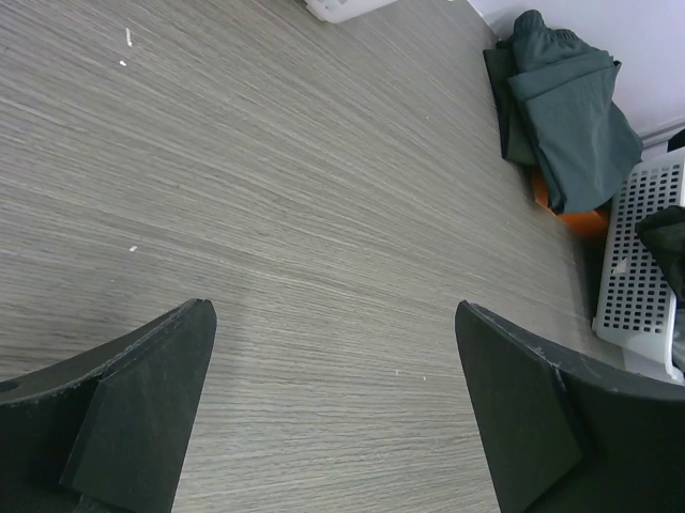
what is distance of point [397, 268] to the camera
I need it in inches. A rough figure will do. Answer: 14 in
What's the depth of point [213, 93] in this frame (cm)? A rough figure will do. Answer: 26 cm
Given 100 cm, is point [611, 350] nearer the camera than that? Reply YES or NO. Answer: YES
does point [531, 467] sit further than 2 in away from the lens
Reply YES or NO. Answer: YES
